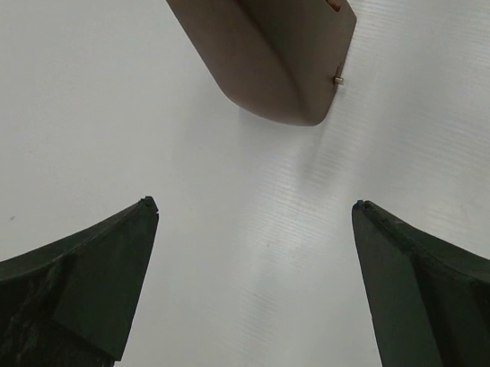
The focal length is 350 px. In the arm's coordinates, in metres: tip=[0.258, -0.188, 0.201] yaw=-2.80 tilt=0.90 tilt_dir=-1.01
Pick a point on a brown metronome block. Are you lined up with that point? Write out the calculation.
Brown metronome block: at (271, 32)
Where the gripper would land if it went straight down: (316, 183)
Gap right in the image ≈ 0.001 m
Gap up in the image ≈ 0.083 m
Image right, in the arm's axes = (cos(yaw), sin(yaw)) = (cos(-2.80), sin(-2.80)) = (-0.942, -0.335)
Image up, in the arm's axes = (-sin(yaw), cos(yaw)) = (0.335, -0.942)
Move = gap right × image right + gap up × image up = 0.001 × (-0.942, -0.335) + 0.083 × (0.335, -0.942) = (0.027, -0.079) m
Goal = tip + move = (0.258, -0.188) + (0.027, -0.079) = (0.285, -0.267) m
Distance to move = √(0.027² + (-0.079)²) = 0.083 m
Lined up (within 0.02 m)? 0.083 ≥ 0.02, so no
